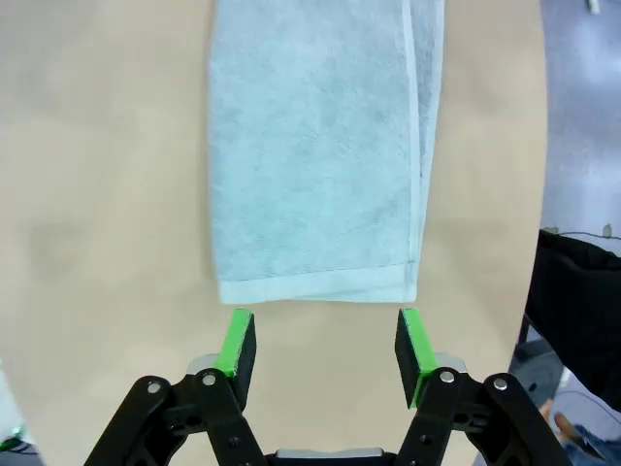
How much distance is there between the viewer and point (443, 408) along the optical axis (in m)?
0.093

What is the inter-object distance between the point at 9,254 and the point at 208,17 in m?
0.294

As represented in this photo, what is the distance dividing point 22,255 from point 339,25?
0.356m

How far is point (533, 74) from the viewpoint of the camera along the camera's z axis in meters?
0.262

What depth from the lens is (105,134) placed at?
0.804 feet

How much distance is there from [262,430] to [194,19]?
1.250ft

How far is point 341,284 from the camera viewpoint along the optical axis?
0.947ft

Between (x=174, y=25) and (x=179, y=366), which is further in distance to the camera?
(x=179, y=366)

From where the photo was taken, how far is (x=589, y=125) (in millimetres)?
1178

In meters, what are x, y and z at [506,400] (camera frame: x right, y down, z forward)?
(0.062, 0.051, 0.093)

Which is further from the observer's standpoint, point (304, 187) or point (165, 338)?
point (165, 338)

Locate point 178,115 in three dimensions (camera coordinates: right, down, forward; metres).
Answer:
(-0.105, -0.099, 0.248)

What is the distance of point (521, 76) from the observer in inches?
10.31

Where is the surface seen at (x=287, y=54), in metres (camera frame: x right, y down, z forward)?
(-0.019, -0.144, 0.243)

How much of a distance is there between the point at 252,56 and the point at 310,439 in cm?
35.9

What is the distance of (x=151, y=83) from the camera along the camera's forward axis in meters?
0.240

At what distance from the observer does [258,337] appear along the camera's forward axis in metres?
0.295

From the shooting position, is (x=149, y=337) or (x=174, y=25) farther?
(x=149, y=337)

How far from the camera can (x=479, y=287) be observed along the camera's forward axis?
0.998 ft

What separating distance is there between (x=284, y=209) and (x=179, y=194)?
0.279ft

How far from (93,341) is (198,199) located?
178 millimetres
